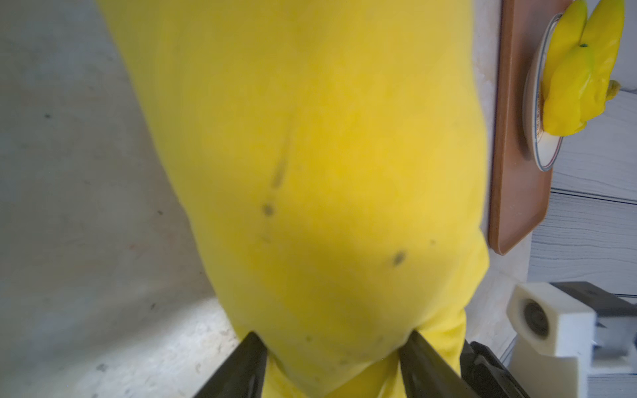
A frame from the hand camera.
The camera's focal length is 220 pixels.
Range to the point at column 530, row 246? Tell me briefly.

0.474m, roughly.

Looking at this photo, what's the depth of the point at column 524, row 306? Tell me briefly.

It's roughly 0.134m from the lens.

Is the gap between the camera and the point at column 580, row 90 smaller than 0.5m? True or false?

True

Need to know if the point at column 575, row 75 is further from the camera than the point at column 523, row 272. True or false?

False

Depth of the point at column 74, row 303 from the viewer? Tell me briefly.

Looks like 0.082m.

